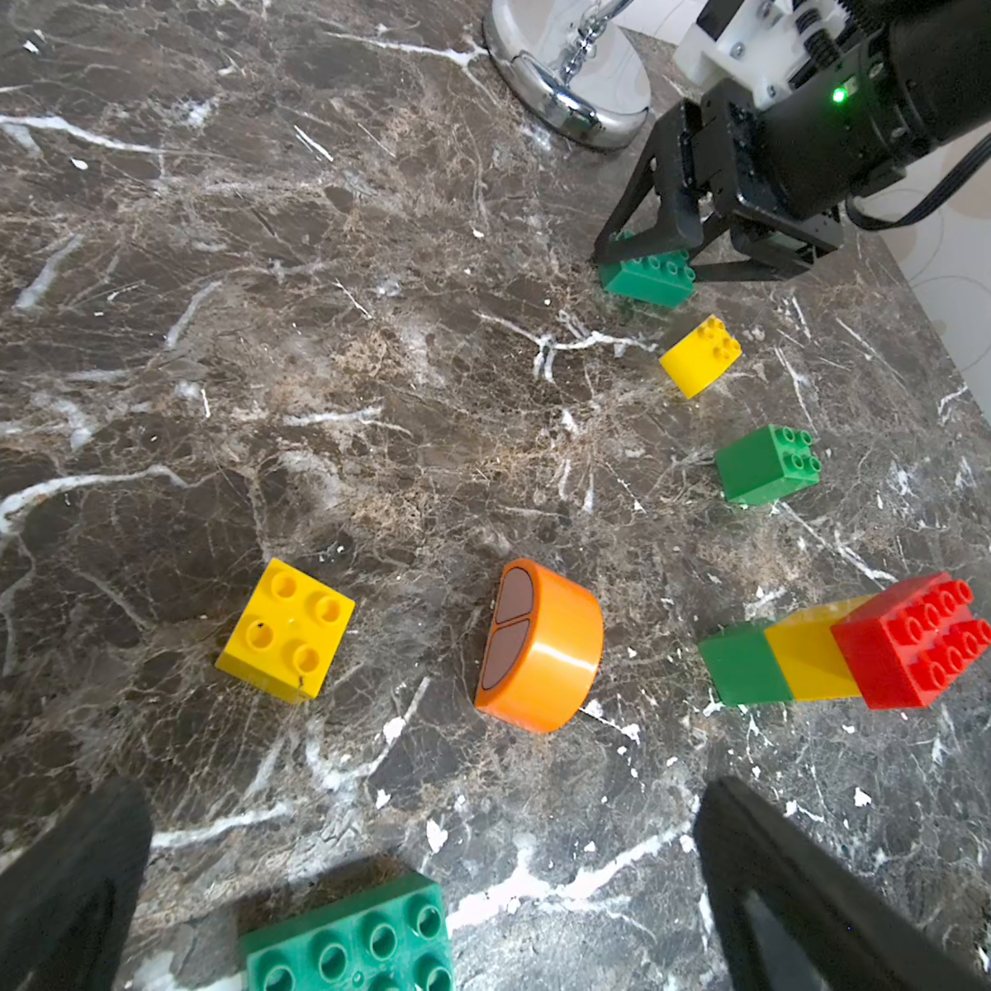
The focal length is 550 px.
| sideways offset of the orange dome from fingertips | Right 5 cm |
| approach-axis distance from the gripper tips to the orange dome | 10 cm |
